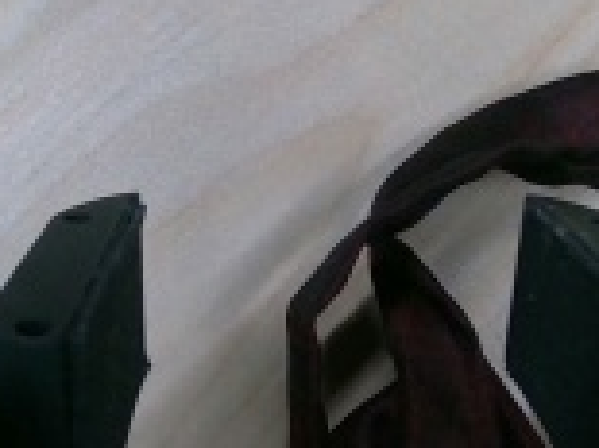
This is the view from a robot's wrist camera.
**Question:** Need depth of pixel [249, 218] from the camera. Measure in meters.
**Answer:** 0.142 metres

**Question:** i need the depth for pixel [218, 152]
Measure in meters.
**Answer:** 0.144 metres

**Question:** What's the distance to pixel [249, 399] from the camera position? Measure in meters.
**Answer:** 0.137 metres

**Question:** From the camera, how far is pixel [102, 140]? Measure in meters.
**Answer:** 0.144 metres

**Question:** Given 0.3 metres, is pixel [48, 156] nearer the camera than that? True or false?
**Answer:** true

**Question:** How long would a straight line from pixel [434, 419] to pixel [434, 330] be? Measure in meters.
**Answer:** 0.014 metres

